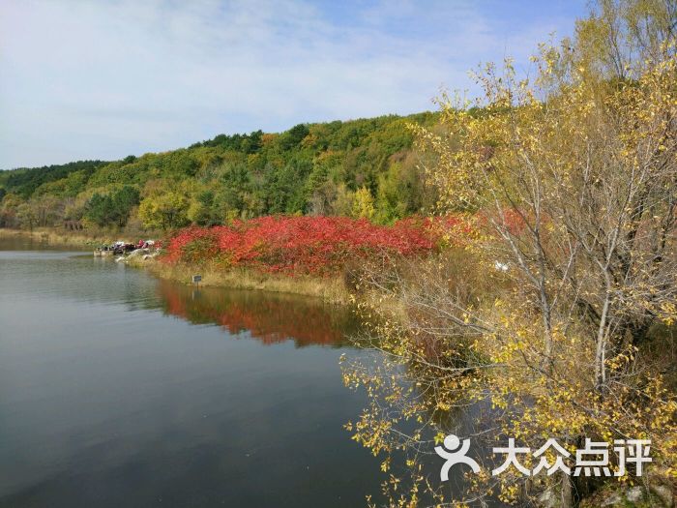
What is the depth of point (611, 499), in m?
5.09
